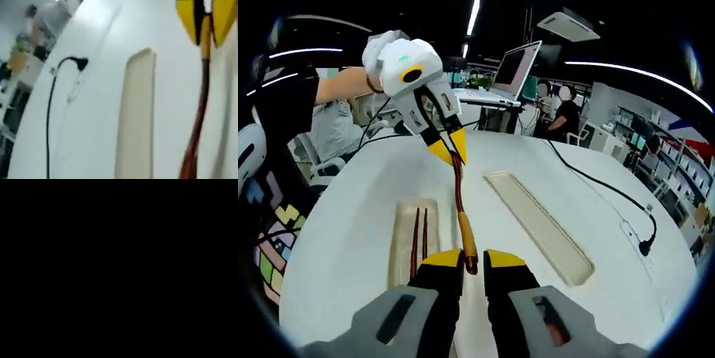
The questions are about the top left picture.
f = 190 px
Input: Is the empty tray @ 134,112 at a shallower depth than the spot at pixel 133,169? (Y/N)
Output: N.
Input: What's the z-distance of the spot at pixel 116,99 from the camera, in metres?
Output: Looks like 0.294 m.
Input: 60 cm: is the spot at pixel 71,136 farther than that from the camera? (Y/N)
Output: N.
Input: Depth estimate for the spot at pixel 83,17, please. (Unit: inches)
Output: That's 32.9 in.
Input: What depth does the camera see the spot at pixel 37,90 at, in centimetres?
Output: It's about 82.3 cm away.
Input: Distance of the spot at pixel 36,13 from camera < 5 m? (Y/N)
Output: Y.
